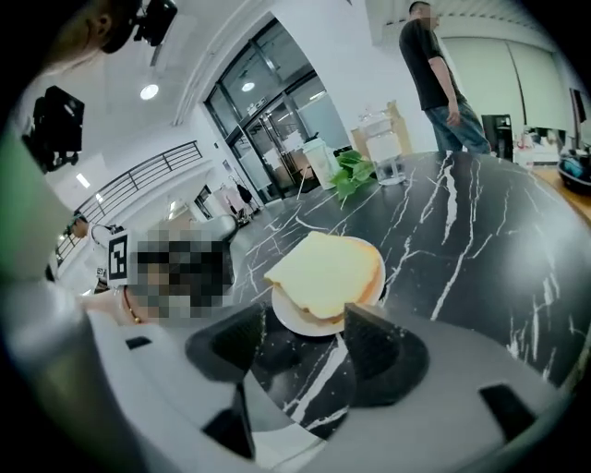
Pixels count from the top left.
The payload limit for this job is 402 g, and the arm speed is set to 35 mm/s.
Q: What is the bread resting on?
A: A white plate
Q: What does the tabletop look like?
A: It is a dark, shiny surface with white marble-like veins.
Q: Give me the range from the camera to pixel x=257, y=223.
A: About 12.2ft
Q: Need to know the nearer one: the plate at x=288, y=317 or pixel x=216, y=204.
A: The plate at x=288, y=317
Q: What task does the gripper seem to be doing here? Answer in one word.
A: Grasping
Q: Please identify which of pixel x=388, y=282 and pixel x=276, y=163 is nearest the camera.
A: Pixel x=388, y=282
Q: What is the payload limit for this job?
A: The payload limit is 402 g.
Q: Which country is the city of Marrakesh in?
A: Marrakesh is in Morocco.
